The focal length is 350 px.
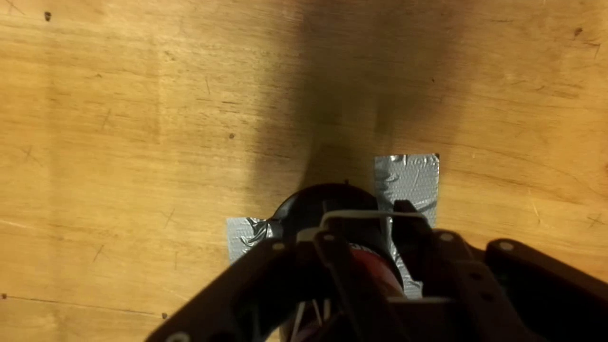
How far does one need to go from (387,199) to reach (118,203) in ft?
0.68

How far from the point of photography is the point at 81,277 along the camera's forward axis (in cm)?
28.4

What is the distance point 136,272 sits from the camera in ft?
0.93

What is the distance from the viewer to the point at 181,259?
0.921 feet

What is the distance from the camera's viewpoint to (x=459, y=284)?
0.306 feet

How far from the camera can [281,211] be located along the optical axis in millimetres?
268

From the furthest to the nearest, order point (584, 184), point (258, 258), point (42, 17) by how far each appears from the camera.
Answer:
point (584, 184) → point (42, 17) → point (258, 258)

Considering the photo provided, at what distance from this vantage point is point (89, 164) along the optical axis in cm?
25.8

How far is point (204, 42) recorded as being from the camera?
0.23 metres

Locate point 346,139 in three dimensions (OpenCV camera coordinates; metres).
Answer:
(0.030, -0.024, 0.255)

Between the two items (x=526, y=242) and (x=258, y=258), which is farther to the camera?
(x=526, y=242)

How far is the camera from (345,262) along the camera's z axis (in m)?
0.10

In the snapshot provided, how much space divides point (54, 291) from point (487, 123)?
0.37m

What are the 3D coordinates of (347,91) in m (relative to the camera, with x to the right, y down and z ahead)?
(0.029, -0.057, 0.246)

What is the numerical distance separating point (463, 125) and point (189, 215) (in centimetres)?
21.7

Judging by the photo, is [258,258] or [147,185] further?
[147,185]

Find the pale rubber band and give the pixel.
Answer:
(365, 214)

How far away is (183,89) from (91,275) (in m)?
0.17
